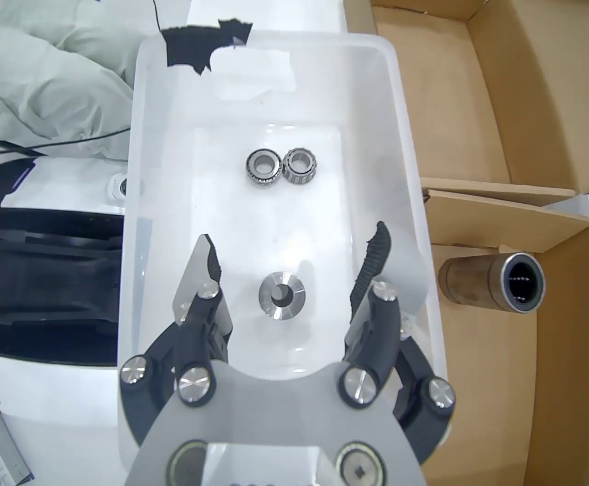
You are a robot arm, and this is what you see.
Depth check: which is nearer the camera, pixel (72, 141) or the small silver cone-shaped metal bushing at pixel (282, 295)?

The small silver cone-shaped metal bushing at pixel (282, 295).

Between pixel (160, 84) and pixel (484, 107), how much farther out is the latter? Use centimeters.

10.1cm.

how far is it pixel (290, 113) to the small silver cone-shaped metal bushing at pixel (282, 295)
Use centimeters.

19.3cm.

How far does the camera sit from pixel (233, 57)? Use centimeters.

17.1cm.

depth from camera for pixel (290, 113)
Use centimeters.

24.0cm.

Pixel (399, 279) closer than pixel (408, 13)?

Yep.

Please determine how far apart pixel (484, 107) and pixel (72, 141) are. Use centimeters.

67.5cm.

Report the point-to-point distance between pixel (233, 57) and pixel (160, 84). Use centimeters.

6.3cm.

